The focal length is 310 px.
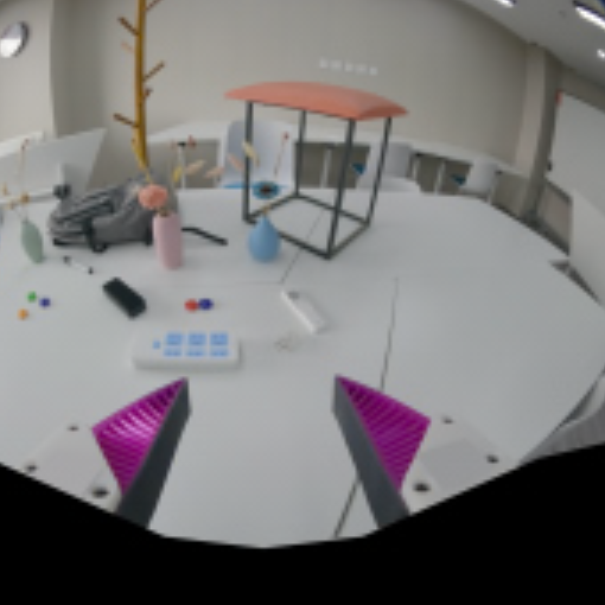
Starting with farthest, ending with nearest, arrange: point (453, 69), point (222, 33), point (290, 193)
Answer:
point (453, 69) → point (222, 33) → point (290, 193)

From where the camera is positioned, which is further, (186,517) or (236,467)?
(236,467)

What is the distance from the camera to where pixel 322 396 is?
1.871 feet

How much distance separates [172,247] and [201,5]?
265.8 cm

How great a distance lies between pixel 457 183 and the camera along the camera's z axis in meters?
2.912

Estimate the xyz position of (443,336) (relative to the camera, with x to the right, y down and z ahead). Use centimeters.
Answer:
(35.5, 9.2, 72.5)

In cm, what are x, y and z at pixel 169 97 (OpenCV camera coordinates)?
(-119.4, -187.4, 222.1)

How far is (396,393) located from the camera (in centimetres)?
58.9

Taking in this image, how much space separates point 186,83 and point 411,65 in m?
2.266

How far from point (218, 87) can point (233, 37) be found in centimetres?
52.4

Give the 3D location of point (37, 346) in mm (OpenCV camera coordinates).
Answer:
(-591, 126, 510)

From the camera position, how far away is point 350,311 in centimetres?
76.5

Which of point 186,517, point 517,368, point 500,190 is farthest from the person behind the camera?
point 500,190

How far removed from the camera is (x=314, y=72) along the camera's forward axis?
2331 mm

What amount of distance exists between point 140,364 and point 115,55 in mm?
2943

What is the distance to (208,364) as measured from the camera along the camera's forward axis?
0.569m

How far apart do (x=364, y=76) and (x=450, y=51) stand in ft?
3.871

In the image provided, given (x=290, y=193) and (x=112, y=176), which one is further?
(x=112, y=176)

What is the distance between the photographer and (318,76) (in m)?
2.360

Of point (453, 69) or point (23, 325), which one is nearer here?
point (23, 325)

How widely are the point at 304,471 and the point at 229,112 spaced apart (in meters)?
2.935

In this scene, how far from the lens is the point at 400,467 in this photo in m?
0.093

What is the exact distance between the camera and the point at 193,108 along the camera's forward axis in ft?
7.733
